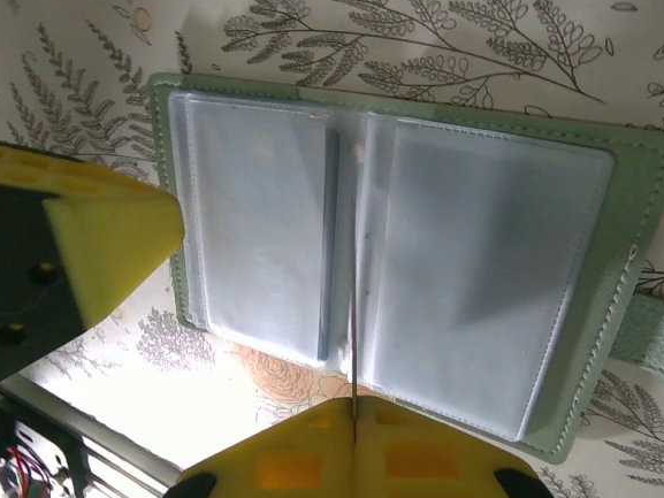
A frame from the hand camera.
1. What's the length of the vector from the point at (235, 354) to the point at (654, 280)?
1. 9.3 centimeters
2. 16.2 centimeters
2
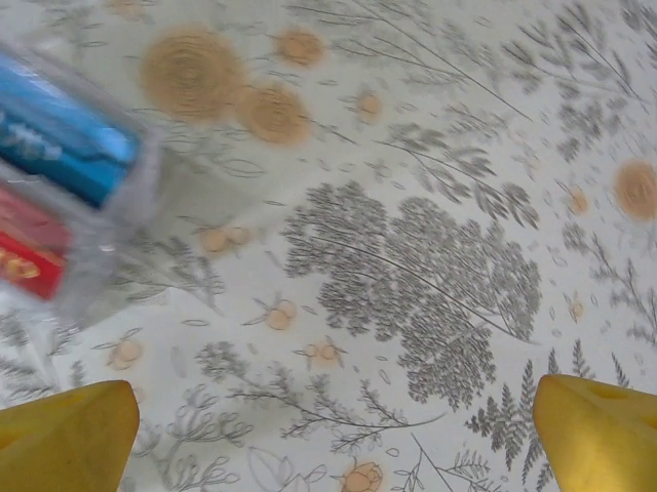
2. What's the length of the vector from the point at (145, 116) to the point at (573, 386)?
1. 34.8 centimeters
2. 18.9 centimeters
2
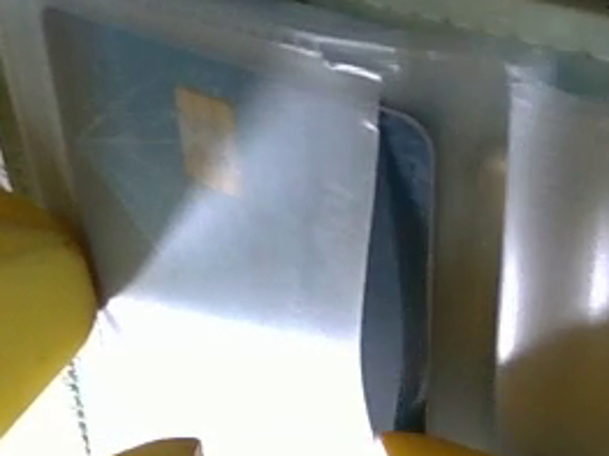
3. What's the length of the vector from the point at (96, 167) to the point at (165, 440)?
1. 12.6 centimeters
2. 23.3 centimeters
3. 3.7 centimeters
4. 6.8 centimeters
3
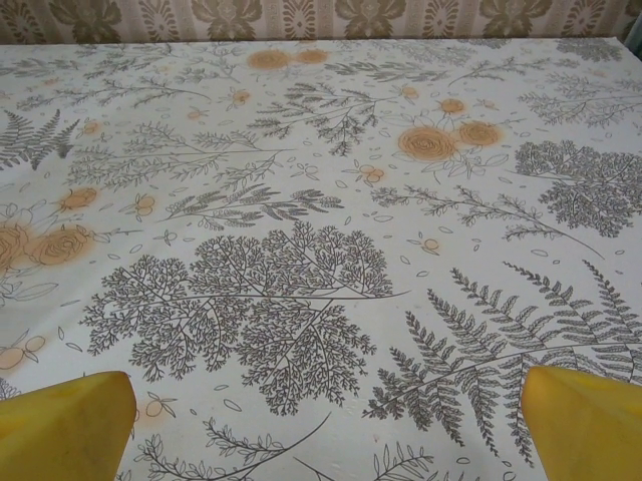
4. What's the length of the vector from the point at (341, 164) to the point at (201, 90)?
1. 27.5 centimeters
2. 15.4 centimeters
2
